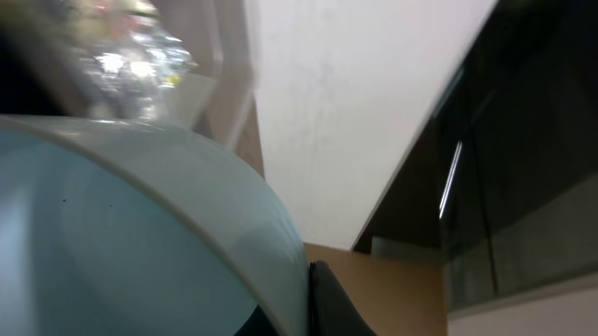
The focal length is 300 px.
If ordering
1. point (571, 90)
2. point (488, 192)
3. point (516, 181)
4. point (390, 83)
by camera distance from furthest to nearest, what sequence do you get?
point (488, 192), point (516, 181), point (571, 90), point (390, 83)

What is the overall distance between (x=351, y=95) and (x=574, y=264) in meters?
1.446

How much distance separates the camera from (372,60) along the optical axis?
524mm

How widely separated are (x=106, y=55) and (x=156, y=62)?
0.099 feet

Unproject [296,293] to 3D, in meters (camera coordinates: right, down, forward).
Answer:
(-0.001, 0.030, 0.073)

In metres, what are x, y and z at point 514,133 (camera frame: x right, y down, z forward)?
(1.194, -0.199, 1.687)

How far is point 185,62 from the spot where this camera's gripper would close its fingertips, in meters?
0.167

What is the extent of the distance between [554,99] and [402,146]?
1.321 meters

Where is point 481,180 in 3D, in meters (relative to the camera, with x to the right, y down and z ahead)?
(1.127, 0.076, 1.886)

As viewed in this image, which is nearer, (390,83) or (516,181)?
(390,83)

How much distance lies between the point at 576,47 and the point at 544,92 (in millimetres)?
227

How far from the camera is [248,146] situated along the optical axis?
0.660 meters

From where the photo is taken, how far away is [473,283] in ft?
6.110

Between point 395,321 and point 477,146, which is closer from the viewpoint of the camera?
point 395,321

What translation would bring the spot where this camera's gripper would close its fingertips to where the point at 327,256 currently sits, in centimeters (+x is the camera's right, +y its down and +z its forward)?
(11.7, 35.7, 125.5)

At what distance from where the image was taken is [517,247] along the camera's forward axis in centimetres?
160.2

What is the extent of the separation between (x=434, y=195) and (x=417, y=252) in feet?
1.252

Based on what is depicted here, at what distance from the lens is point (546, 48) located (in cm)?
155.7

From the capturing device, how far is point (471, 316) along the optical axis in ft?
5.565

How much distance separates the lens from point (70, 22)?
137 millimetres

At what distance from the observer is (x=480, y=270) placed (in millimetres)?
1826

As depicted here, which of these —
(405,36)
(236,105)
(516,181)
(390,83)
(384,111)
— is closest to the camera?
(236,105)

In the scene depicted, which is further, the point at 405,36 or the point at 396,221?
the point at 396,221

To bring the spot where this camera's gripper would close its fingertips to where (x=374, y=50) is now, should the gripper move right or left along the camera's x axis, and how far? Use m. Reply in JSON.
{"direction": "right", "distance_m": 0.123}

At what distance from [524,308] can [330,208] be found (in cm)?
121.5

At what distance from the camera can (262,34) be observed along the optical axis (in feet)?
1.701

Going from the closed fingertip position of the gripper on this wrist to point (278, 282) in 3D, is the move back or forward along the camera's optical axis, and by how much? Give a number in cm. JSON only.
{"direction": "back", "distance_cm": 2.6}
